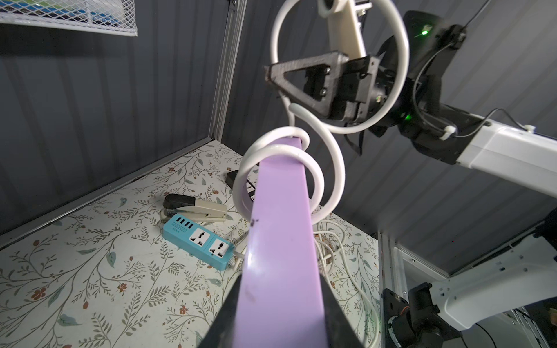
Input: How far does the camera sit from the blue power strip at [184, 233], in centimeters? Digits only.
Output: 42.5
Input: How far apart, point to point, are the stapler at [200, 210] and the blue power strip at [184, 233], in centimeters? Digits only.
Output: 6.5
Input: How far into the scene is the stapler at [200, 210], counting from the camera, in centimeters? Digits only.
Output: 47.6
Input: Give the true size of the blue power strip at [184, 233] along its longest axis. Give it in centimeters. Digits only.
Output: 15.9
